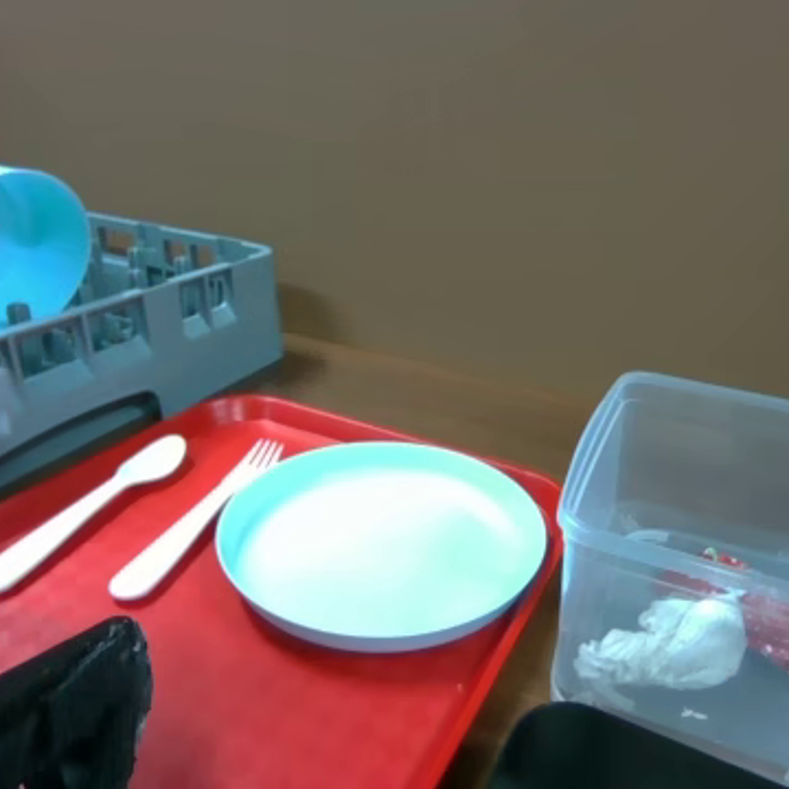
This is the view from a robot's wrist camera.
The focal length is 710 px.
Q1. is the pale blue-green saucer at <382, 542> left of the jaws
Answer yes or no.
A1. yes

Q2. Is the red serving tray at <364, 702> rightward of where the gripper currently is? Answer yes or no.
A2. no

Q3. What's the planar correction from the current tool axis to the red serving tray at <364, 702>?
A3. left 0.057 metres, then down 0.183 metres

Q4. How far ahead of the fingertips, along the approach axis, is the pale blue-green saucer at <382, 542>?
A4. approx. 0.268 metres

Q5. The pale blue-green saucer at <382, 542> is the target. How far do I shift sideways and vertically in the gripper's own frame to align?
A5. left 0.065 metres, then down 0.180 metres

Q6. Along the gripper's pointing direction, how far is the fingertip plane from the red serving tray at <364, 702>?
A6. approx. 0.155 metres

